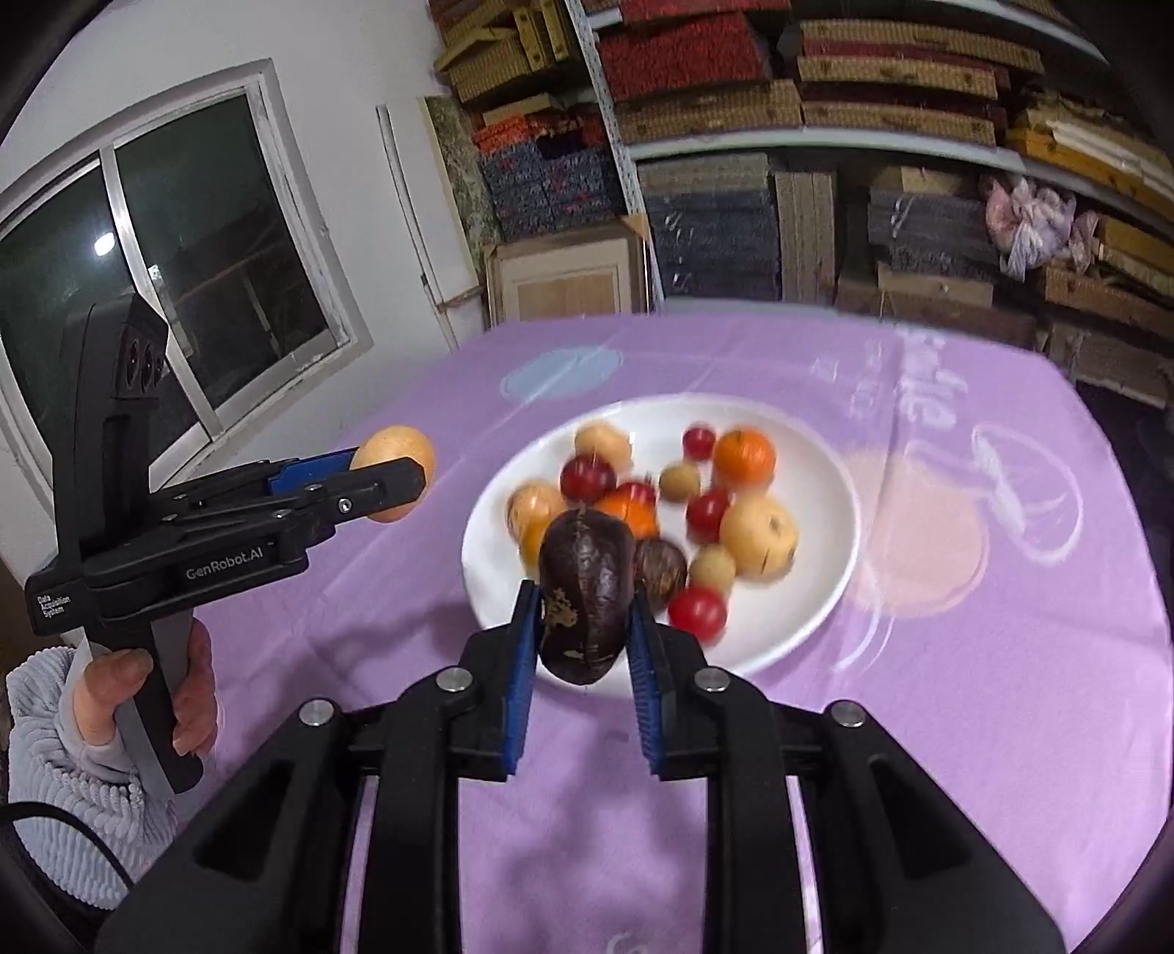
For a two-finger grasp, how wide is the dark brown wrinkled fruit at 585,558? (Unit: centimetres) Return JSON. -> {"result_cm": 2.1}
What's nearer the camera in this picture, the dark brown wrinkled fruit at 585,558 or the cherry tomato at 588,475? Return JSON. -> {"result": "dark brown wrinkled fruit"}
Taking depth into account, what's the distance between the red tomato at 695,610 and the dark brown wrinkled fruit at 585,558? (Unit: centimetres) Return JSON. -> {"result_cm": 13.8}
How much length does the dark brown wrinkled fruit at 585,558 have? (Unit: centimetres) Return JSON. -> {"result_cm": 4.4}
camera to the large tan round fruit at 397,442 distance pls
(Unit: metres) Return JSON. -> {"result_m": 0.180}
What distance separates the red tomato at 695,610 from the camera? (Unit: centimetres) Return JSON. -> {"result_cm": 21.8}
